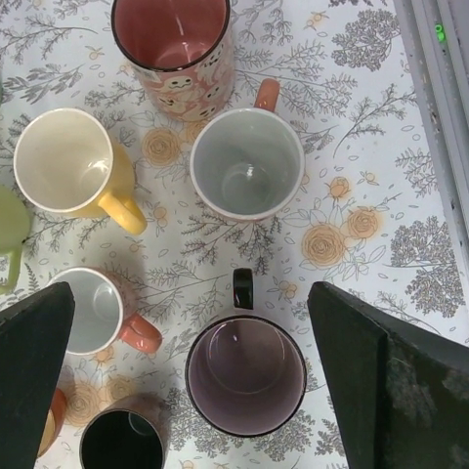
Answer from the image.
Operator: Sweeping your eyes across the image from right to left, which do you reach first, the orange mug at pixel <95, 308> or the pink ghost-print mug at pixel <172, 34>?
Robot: the pink ghost-print mug
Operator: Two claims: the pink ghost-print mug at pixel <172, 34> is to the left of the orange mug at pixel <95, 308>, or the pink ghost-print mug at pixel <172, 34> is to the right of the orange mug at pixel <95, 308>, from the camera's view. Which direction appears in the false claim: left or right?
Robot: left
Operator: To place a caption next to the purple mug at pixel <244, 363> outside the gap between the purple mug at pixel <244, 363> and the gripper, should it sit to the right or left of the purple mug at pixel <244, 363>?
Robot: right
